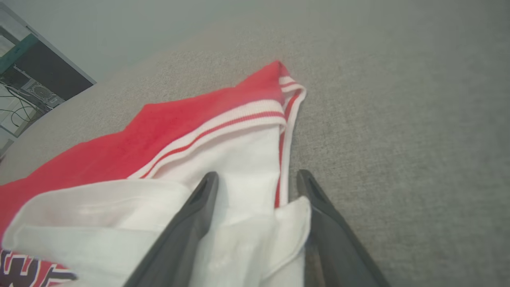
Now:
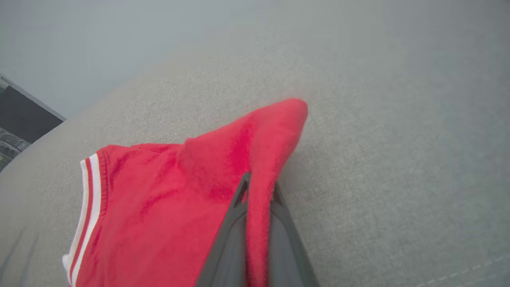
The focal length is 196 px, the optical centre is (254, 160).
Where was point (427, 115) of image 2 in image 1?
out of view
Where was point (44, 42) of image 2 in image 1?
out of view
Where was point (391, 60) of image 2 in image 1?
out of view
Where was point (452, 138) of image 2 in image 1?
out of view
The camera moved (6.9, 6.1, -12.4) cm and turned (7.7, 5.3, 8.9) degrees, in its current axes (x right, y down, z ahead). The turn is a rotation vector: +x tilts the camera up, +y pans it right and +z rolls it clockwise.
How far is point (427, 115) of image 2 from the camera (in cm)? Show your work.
Same point in image 1: out of view, so can't triangulate
Estimated depth ≈ 13.8 cm
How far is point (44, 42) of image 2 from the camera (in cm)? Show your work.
Same point in image 1: out of view, so can't triangulate
Estimated depth ≈ 58.4 cm
